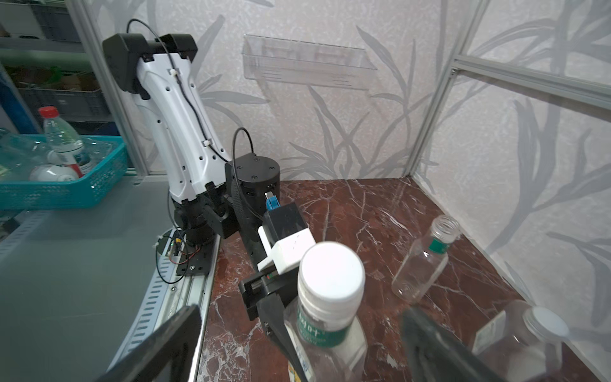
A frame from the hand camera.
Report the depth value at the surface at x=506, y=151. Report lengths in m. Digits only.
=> 0.560
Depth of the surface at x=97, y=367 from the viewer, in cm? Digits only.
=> 35.2
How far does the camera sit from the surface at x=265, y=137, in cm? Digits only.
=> 76.6
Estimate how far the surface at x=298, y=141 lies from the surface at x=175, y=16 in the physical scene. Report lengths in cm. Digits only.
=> 46.6
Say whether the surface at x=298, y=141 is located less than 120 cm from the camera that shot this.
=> yep
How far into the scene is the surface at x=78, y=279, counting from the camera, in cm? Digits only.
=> 46.0
